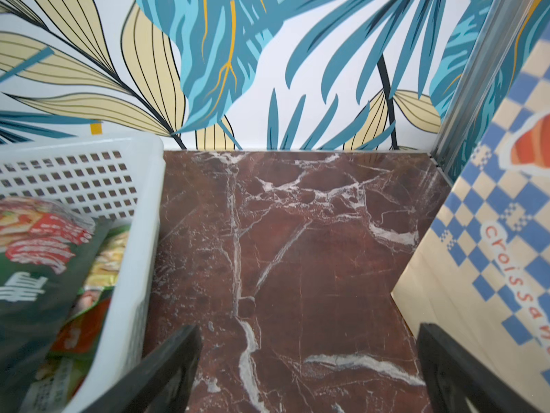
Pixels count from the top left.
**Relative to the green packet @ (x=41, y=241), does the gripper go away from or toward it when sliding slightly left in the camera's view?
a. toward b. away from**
a

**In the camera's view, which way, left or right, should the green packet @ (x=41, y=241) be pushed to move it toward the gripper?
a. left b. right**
b

